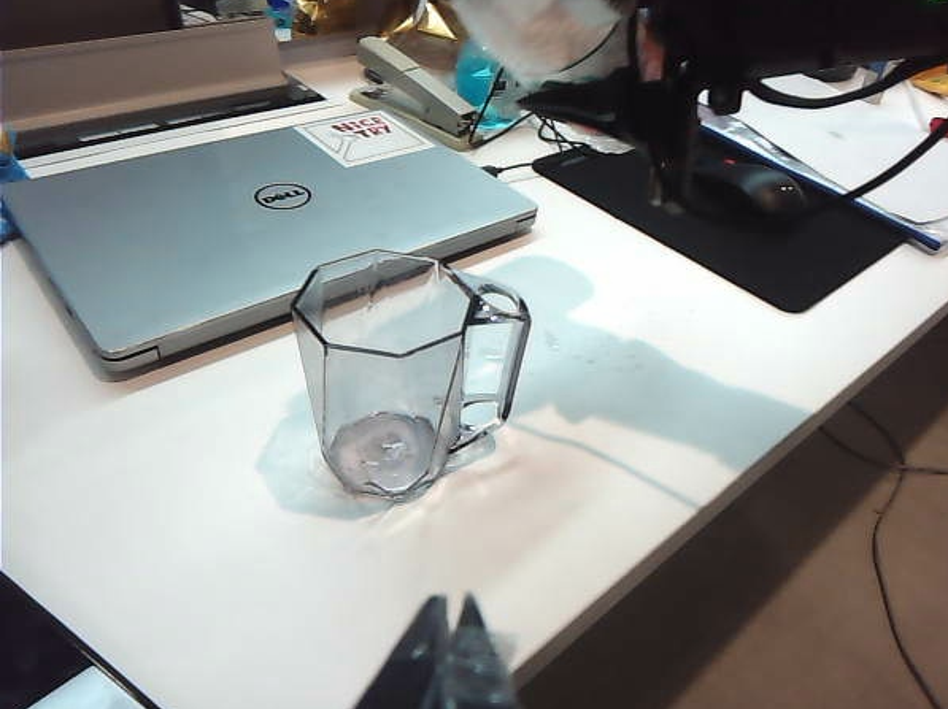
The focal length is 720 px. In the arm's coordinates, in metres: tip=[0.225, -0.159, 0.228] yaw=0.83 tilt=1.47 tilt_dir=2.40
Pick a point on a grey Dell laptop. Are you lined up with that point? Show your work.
Grey Dell laptop: at (181, 248)
Where the gripper would land if it went straight down: below the picture
Offset right in the picture ≈ -0.209 m
Offset up in the picture ≈ 0.360 m
Picture right, in the arm's axes = (cos(yaw), sin(yaw)) = (cos(0.83), sin(0.83)) = (0.675, 0.738)
Picture up, in the arm's axes = (-sin(yaw), cos(yaw)) = (-0.738, 0.675)
Move = offset right × picture right + offset up × picture up = -0.209 × (0.675, 0.738) + 0.360 × (-0.738, 0.675) = (-0.407, 0.089) m
Goal = tip + move = (0.225, -0.159) + (-0.407, 0.089) = (-0.182, -0.070) m
Length of the move = √((-0.407)² + 0.089²) = 0.417 m
Lined up (within 0.02 m)? 0.417 ≥ 0.02, so no
